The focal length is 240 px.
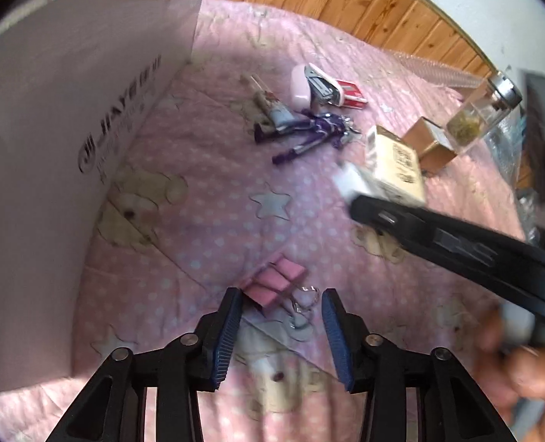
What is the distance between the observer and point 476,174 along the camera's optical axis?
1.068 ft

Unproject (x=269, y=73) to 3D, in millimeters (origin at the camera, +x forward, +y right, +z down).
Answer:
(230, -5, -165)

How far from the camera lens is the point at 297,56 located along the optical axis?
0.275 meters

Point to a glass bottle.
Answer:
(479, 116)

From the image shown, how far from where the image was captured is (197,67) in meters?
0.203

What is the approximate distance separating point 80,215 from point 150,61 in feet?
0.346

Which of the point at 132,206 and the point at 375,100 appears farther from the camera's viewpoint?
the point at 375,100

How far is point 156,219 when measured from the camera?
0.127 metres

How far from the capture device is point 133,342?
95 millimetres

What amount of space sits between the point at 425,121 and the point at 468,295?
7.72 inches

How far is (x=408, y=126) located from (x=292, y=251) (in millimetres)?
276

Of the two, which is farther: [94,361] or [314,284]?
[314,284]

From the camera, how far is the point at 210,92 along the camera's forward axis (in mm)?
189

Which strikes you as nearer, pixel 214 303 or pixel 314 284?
pixel 214 303

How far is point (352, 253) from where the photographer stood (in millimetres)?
157

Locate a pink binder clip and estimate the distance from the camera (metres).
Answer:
(273, 280), 0.128 metres

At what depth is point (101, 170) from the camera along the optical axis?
0.105 metres

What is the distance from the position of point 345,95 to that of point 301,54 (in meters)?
0.122

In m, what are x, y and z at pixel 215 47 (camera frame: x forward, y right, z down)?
(0.233, -0.072, -0.218)
